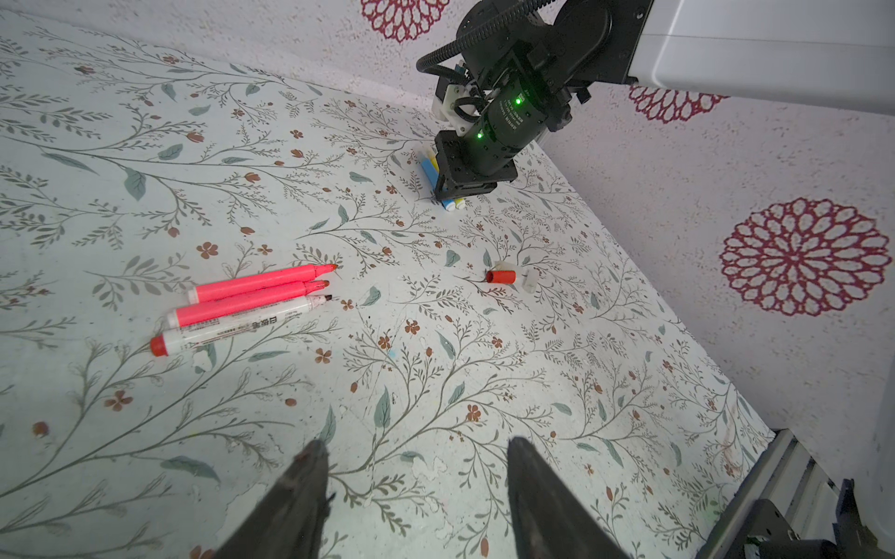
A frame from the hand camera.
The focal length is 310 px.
The pinkish-red pen at x=206, y=311 is located 21 cm from the end effector's fingertips.
The arm's lateral step to align the jaws with the red cap at x=156, y=344 is 18 cm to the left.
